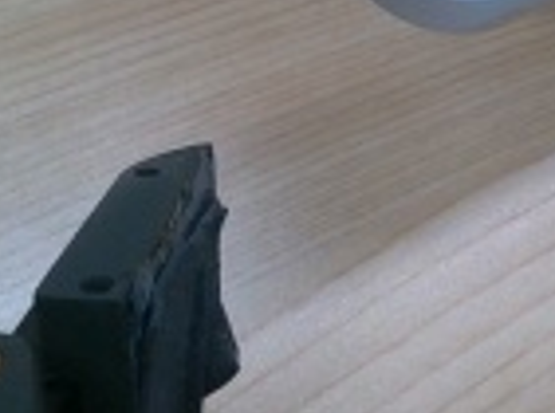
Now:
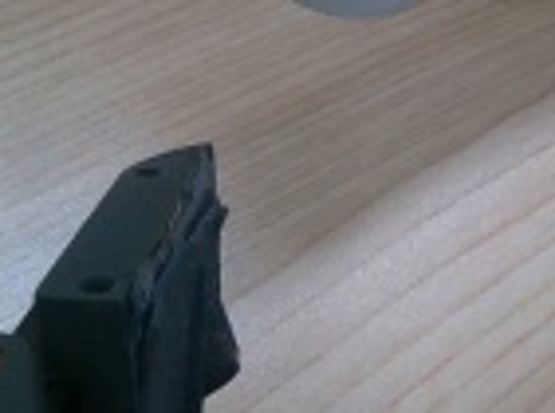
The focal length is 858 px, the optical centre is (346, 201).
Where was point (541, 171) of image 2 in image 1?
out of view
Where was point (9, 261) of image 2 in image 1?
hidden
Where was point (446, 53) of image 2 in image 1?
[528, 70]
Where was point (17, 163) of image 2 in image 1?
[136, 140]
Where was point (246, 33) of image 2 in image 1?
[345, 38]
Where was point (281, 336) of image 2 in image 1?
[368, 318]
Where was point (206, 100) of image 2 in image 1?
[308, 96]
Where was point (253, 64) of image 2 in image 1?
[352, 67]
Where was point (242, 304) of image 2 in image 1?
[333, 286]
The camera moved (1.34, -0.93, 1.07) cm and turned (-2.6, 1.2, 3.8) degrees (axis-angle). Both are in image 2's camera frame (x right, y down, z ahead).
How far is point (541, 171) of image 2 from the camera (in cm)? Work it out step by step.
Same point in image 1: out of view, so can't triangulate
Depth by eye ~ 17.7 cm
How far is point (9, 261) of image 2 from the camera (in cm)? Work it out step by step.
Same point in image 1: hidden, so can't triangulate
Depth by eye ~ 14.2 cm
